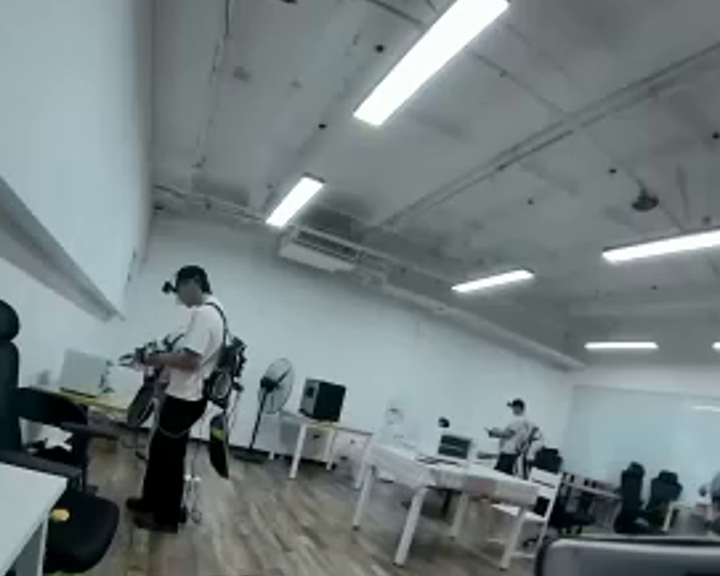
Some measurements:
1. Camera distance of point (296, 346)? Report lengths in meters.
5.718 meters
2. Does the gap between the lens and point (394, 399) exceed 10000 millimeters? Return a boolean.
False
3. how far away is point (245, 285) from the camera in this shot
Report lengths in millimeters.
5569 millimeters
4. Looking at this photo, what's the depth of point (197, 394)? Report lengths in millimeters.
2214 millimeters
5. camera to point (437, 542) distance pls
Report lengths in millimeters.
3331 millimeters
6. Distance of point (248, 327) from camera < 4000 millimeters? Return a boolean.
False
